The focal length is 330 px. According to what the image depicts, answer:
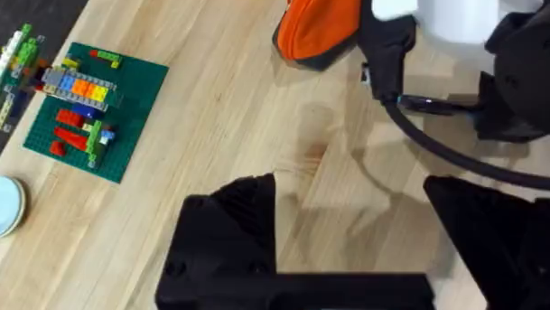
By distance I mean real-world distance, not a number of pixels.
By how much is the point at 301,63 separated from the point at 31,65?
296 mm

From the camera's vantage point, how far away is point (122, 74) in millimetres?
439

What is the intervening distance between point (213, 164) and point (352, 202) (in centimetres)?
16.5

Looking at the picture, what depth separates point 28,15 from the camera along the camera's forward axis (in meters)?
1.726

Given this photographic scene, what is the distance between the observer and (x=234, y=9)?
1.417 ft

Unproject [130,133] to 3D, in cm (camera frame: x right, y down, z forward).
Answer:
(-18.3, -2.7, 41.7)

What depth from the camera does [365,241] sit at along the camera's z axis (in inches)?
13.32

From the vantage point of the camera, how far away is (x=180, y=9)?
0.449 meters

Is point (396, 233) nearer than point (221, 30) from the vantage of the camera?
Yes

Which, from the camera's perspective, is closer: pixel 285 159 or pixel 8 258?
pixel 285 159

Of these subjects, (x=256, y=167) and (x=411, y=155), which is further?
(x=256, y=167)

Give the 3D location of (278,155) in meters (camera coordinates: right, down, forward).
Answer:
(0.004, 0.001, 0.376)

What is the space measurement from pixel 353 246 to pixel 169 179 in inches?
8.88

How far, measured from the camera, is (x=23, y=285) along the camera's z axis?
1.317ft

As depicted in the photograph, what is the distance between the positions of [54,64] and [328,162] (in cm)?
40.9

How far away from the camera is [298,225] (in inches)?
13.97

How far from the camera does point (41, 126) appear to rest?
44.5 centimetres

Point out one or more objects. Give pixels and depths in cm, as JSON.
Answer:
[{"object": "green baseplate", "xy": [135, 102], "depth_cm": 42.6}, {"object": "bag", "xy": [319, 28], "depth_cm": 33.9}]
